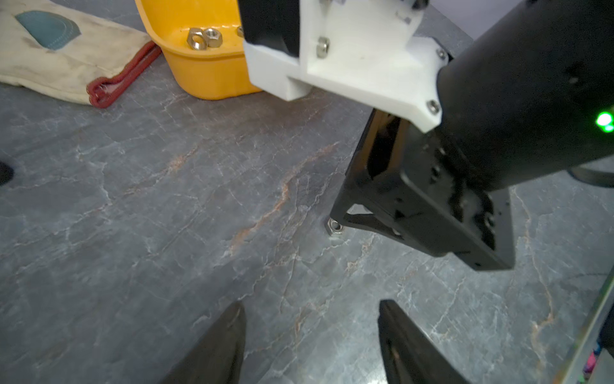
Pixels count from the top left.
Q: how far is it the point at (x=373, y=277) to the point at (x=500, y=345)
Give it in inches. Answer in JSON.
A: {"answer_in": 5.2}
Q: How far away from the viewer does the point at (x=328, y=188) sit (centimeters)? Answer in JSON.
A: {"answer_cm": 24.4}
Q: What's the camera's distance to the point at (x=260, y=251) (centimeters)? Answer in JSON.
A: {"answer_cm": 19.9}
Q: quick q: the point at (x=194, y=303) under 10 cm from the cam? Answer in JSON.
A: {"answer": false}
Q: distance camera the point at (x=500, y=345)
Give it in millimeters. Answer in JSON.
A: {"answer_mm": 203}
